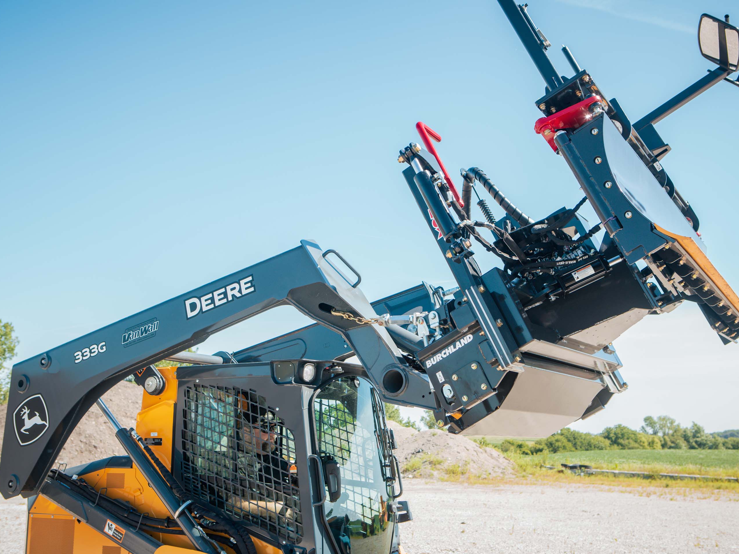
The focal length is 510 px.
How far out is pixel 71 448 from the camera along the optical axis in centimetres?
2207

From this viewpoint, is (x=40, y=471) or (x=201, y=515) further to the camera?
(x=40, y=471)

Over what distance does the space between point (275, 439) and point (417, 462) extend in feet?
63.9

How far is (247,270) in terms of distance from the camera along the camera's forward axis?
3.58 m

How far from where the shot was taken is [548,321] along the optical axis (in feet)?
11.9

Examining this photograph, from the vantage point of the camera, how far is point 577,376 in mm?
4003

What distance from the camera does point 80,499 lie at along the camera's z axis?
3.61 metres

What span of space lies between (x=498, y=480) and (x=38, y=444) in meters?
19.2

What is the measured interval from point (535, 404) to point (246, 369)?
6.96 feet

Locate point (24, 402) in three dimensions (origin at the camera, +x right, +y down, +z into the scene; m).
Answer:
(-2.66, 0.97, 4.01)

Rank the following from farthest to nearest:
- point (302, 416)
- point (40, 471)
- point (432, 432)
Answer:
1. point (432, 432)
2. point (40, 471)
3. point (302, 416)

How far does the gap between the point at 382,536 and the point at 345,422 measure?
768mm

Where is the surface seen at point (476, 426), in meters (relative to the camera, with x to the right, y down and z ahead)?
(0.75, 1.04, 3.57)

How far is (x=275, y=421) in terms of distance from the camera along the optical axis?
327 cm

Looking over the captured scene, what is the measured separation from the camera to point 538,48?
3.70m

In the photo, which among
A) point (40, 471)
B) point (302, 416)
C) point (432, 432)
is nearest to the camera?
point (302, 416)

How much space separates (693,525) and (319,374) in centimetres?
1056

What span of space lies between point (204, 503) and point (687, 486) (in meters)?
18.5

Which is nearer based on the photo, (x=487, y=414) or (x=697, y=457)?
(x=487, y=414)

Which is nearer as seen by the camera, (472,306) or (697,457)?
(472,306)

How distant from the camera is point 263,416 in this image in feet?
10.9

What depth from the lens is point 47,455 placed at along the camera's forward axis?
3.84 metres

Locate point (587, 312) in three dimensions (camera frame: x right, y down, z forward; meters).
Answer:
(1.54, 0.25, 3.58)
